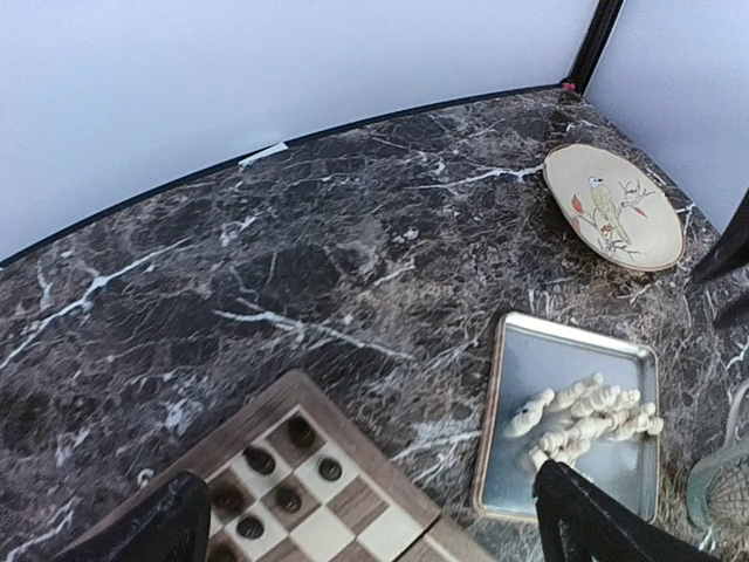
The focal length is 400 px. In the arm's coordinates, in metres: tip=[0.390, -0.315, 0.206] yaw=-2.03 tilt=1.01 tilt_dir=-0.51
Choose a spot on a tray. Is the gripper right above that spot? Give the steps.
Tray: pixel (540, 354)
Spot straight below the gripper: (352, 509)
Error right in the image ≈ 0.161 m
Error up in the image ≈ 0.119 m
Image right, in the arm's axes = (cos(yaw), sin(yaw)) = (cos(-2.03), sin(-2.03)) = (-0.443, -0.896)
Image up, in the arm's axes = (-sin(yaw), cos(yaw)) = (0.896, -0.443)
Move = error right × image right + error up × image up = 0.161 × (-0.443, -0.896) + 0.119 × (0.896, -0.443) = (0.035, -0.197) m
New position = tip + move = (0.390, -0.315) + (0.035, -0.197) = (0.425, -0.512) m
Distance to move = √(0.035² + (-0.197)²) = 0.200 m
Lined up (within 0.02 m)? 0.200 ≥ 0.02, so no
